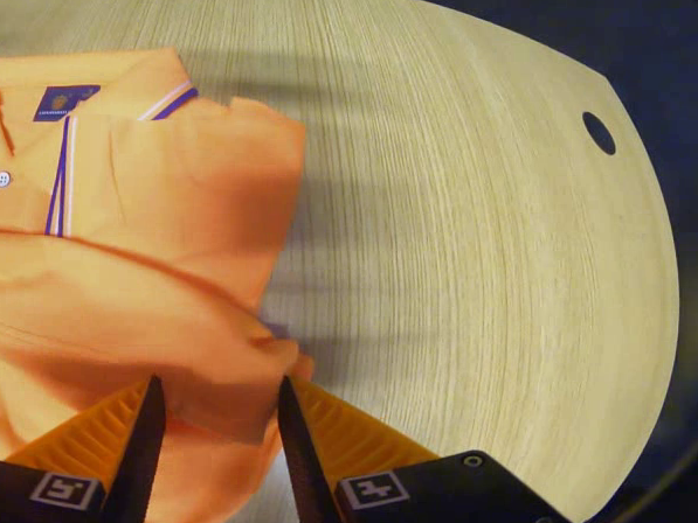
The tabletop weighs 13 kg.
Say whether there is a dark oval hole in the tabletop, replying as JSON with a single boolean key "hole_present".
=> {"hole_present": true}
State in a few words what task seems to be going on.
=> Folding a shirt
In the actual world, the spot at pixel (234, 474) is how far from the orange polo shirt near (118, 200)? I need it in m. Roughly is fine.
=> 0.15 m
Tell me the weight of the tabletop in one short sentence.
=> The tabletop weighs 13 kg.
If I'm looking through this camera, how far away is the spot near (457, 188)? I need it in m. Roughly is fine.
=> 0.22 m
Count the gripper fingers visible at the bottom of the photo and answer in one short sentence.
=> There are two gripper fingers.
